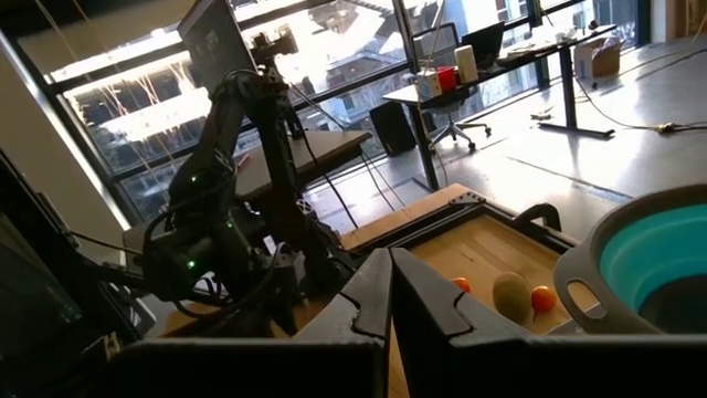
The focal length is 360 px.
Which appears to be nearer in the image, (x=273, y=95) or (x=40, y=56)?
(x=273, y=95)

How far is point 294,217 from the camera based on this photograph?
2.182ft

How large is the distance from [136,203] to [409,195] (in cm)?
270.0

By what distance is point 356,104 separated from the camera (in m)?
3.855

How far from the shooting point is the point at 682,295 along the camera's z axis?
28.4cm

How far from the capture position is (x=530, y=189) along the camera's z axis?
2.500 metres

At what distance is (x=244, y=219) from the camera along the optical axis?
40.00 inches

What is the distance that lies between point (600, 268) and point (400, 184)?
3.007 metres

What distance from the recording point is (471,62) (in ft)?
7.981

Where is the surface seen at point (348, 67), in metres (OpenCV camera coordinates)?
(-0.127, -1.363, 3.727)

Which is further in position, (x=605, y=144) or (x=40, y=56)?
(x=40, y=56)

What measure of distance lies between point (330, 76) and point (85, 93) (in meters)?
2.262

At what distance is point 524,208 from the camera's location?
2.322 metres

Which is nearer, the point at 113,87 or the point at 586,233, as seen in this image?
the point at 586,233

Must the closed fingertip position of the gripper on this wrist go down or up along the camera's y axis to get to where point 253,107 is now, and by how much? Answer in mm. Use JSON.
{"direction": "up", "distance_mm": 174}

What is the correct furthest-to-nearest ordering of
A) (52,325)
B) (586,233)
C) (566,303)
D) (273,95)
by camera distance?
(586,233) → (52,325) → (273,95) → (566,303)

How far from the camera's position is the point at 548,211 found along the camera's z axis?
2.152ft

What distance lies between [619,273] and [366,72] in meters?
3.760

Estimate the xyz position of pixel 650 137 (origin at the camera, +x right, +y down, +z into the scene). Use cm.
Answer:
(211.7, -44.5, 258.7)

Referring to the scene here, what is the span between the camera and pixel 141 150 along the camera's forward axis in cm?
343.0

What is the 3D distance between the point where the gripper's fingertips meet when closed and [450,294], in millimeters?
37

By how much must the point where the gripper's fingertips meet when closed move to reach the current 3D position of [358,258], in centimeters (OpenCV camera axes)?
(-1.5, 10.8, 65.2)

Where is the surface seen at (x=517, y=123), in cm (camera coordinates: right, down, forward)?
(164.7, -79.1, 374.2)

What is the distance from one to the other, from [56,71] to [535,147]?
13.916 ft

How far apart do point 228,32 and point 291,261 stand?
813mm

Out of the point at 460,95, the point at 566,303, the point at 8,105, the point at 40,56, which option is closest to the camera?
the point at 566,303

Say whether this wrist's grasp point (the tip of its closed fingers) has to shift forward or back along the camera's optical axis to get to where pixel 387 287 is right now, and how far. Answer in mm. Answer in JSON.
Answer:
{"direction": "back", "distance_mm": 33}
